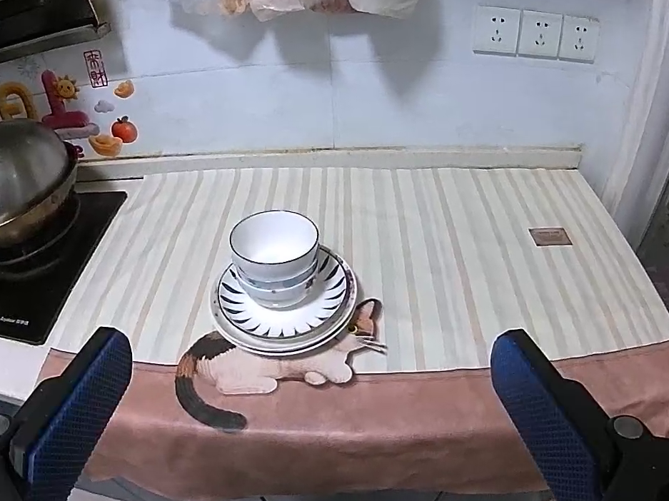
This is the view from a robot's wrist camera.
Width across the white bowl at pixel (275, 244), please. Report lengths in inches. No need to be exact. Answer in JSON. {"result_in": 4}
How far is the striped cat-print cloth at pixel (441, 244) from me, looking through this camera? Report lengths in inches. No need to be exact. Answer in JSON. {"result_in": 29}
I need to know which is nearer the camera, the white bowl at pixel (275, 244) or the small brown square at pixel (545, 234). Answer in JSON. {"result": "white bowl"}
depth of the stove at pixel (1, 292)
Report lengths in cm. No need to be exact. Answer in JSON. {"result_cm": 67}
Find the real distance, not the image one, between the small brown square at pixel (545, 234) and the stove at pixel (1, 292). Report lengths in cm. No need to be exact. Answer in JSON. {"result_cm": 102}
